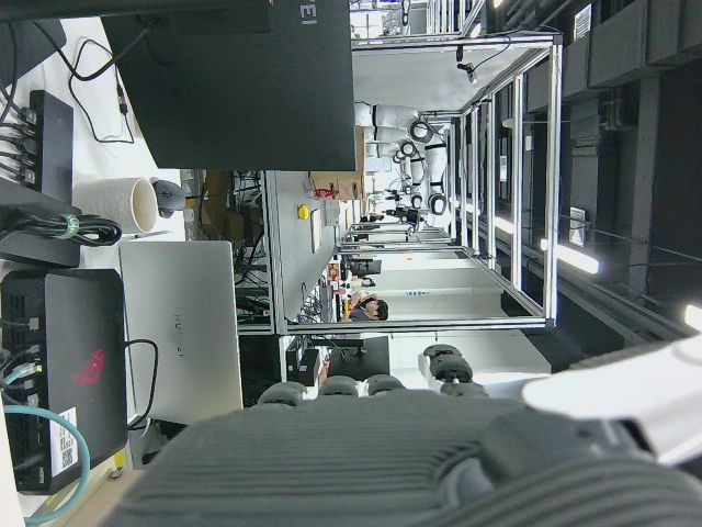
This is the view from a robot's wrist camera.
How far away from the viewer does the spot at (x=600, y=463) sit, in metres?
0.071
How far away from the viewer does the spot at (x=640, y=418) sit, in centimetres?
11.1
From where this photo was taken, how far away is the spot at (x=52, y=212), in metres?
0.606
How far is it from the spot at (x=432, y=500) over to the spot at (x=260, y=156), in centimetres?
78.9
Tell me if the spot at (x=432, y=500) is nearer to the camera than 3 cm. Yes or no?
No.
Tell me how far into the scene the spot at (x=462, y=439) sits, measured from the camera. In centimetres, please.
8.8
